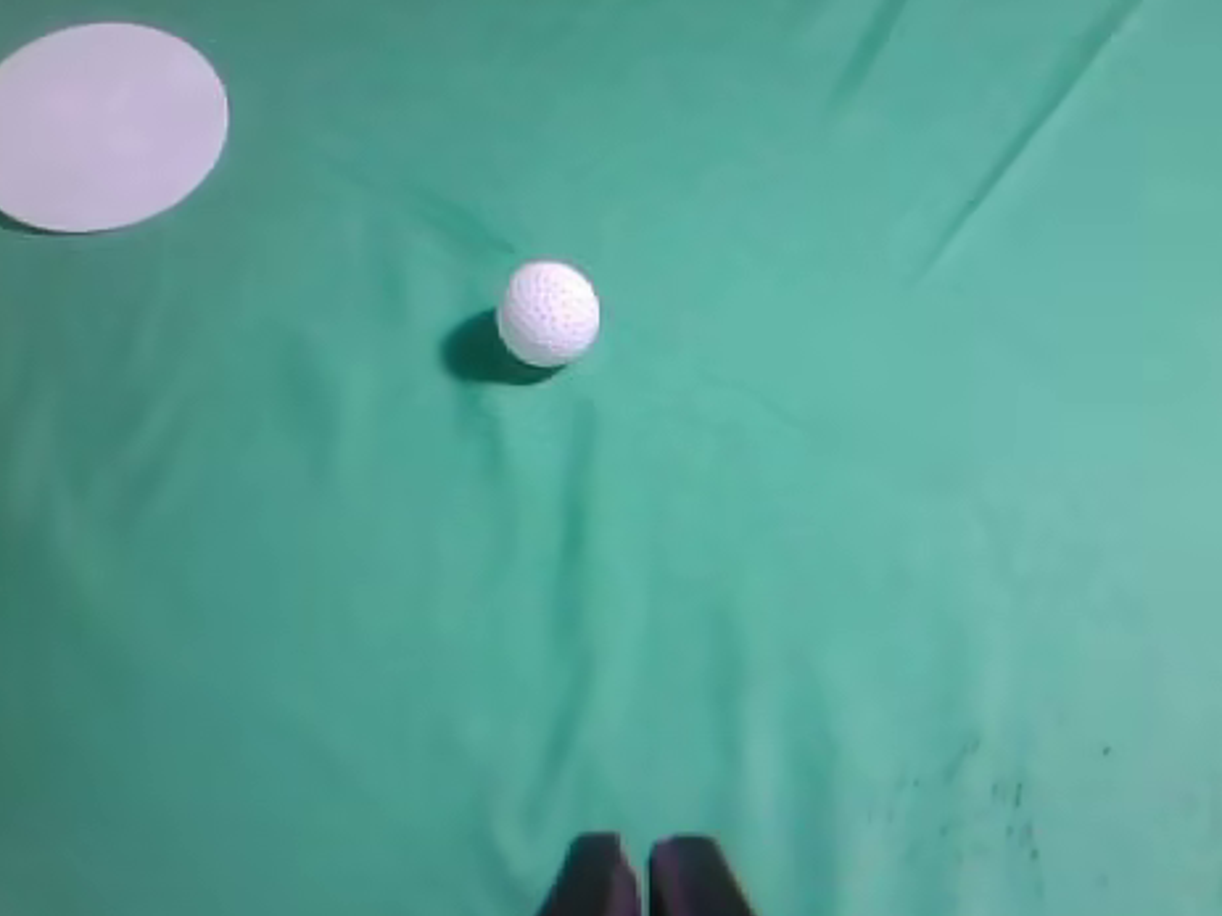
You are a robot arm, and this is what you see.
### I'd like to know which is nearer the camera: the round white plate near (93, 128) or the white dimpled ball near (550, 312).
Going with the white dimpled ball.

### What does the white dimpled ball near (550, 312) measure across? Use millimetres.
About 38 millimetres, judging by the image.

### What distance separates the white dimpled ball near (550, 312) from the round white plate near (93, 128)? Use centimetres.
27.0 centimetres

